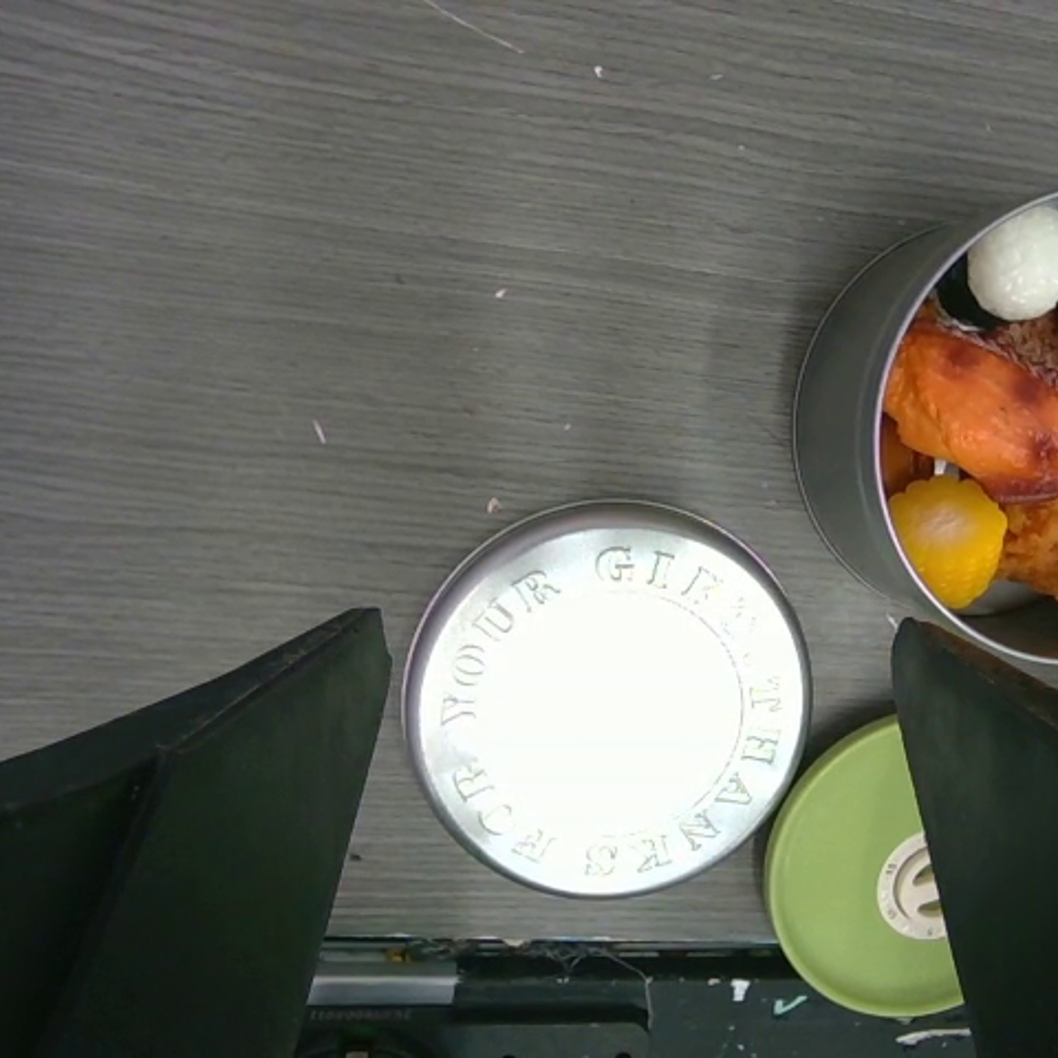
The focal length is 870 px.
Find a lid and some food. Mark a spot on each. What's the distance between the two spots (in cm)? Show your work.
Lid: at (609, 693), depth: about 27.6 cm
Food: at (951, 527), depth: about 25.5 cm
Offset across the image: about 11.4 cm
Depth offset = 27.6 - 25.5 = 2.1 cm
Straight-line distance = sqrt(offset across the image^2 + depth offset^2) = sqrt(11.4^2 + 2.1^2) = 11.6 cm
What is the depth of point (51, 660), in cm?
26.0
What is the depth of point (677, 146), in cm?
26.8
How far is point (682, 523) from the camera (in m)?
0.277
